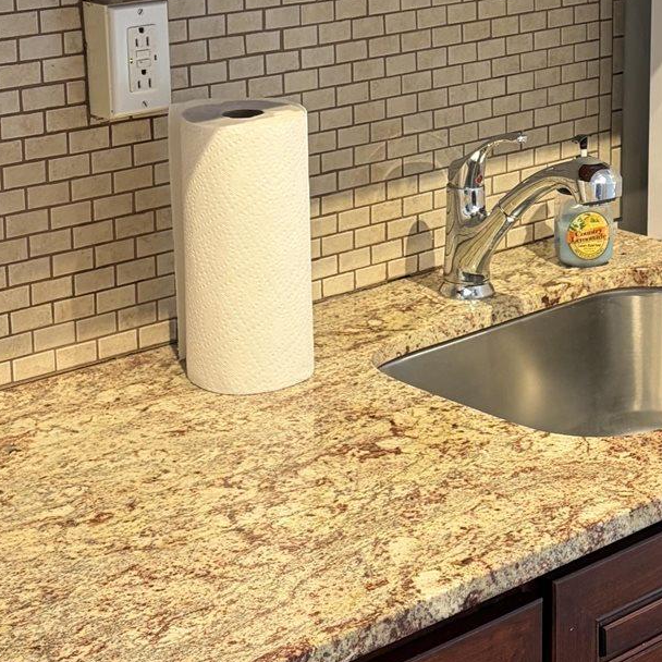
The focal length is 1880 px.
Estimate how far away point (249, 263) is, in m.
1.873
